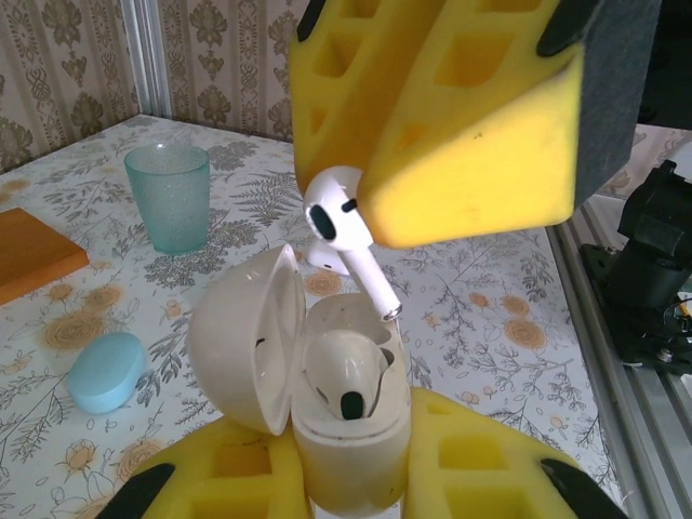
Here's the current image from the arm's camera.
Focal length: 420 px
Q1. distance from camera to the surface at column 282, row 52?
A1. Depth: 70.2 centimeters.

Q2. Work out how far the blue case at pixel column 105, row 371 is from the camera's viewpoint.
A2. Somewhere near 28.8 centimeters.

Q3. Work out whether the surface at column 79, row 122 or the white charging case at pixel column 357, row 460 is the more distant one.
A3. The more distant is the surface at column 79, row 122.

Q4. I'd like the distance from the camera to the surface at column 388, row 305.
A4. 8.4 centimeters or so.

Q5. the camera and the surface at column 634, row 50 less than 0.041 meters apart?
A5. no

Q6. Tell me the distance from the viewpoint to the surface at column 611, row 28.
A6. The camera is 5.9 centimeters from the surface at column 611, row 28.

